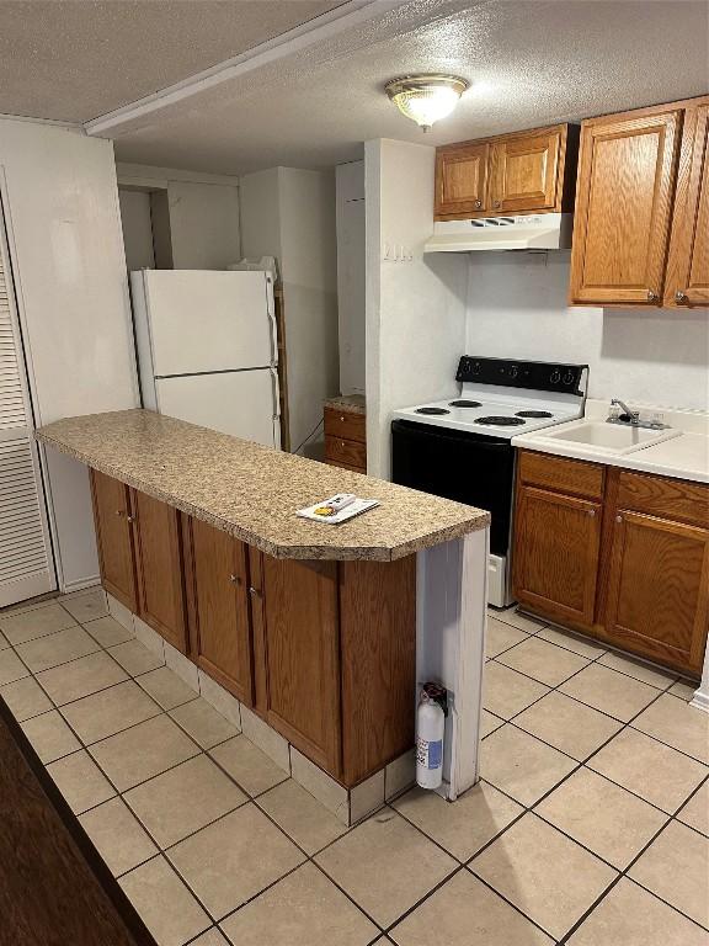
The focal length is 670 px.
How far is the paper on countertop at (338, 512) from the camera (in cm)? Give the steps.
Endpoints: (296, 515), (379, 503)
True span ≈ 23.1 cm
Apparent span = √((379 − 296)² + (515 − 503)²) = 84 px
Depth = focal length × true span / apparent span = 670 × 23.1 / 84 = 184.3 cm
